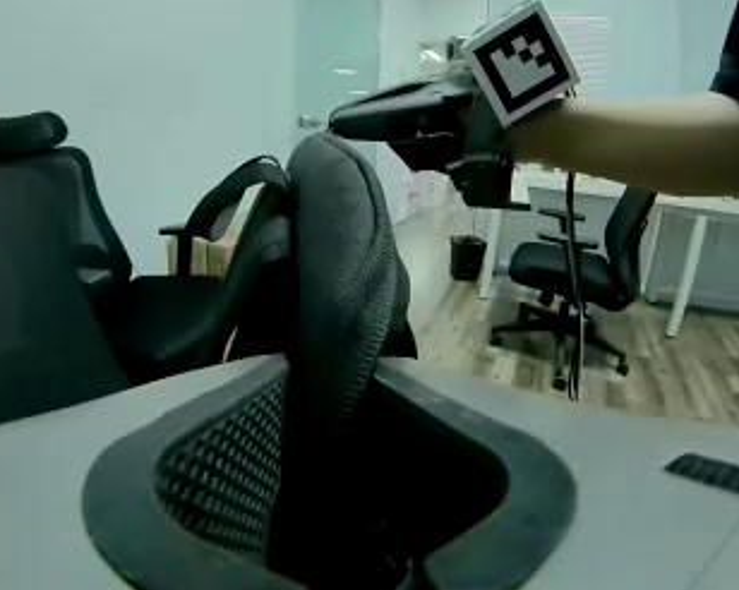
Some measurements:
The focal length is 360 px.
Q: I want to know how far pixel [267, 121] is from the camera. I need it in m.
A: About 2.01 m
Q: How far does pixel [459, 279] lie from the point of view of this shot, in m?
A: About 2.48 m
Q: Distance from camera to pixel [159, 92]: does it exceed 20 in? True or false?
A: True
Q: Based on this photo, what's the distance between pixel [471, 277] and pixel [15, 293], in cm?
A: About 239 cm
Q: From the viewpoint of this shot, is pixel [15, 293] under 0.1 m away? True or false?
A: False
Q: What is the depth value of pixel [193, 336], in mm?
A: About 942 mm
